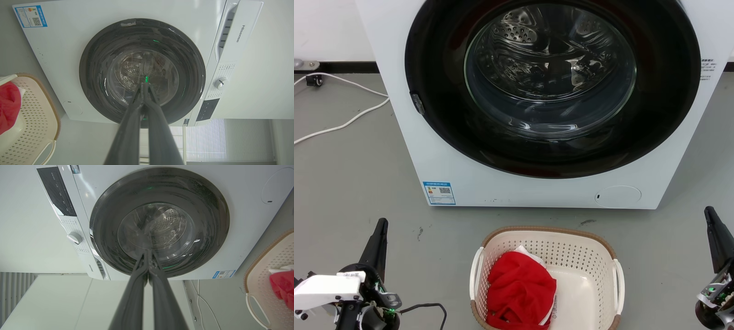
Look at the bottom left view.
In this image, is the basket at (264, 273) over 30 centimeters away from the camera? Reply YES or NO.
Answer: YES
